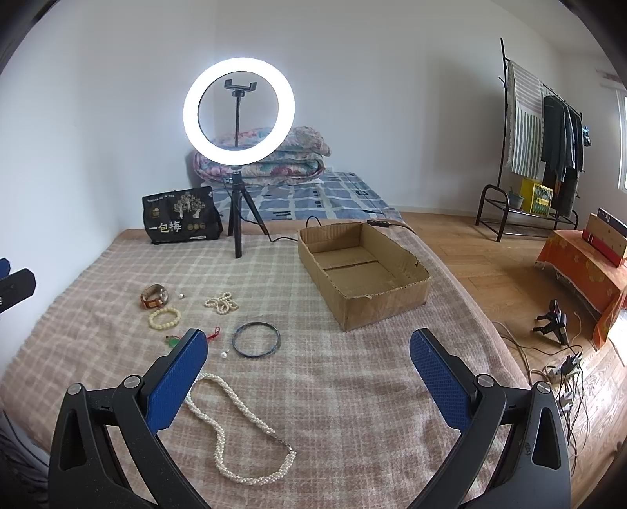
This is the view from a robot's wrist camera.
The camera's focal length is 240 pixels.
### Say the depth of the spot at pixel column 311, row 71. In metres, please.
Roughly 1.312 m.

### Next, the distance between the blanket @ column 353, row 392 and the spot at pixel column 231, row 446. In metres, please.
Roughly 0.157 m.

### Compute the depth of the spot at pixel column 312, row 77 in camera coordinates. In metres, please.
Roughly 1.335 m.

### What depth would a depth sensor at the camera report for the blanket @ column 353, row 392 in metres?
Roughly 0.256 m.

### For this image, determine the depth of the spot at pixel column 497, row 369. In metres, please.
Roughly 0.249 m.

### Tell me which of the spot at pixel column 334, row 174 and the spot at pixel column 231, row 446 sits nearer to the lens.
The spot at pixel column 231, row 446.

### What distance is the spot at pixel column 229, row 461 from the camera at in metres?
Roughly 0.176 m.

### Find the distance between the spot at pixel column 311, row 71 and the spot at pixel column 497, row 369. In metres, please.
Roughly 1.844 m.

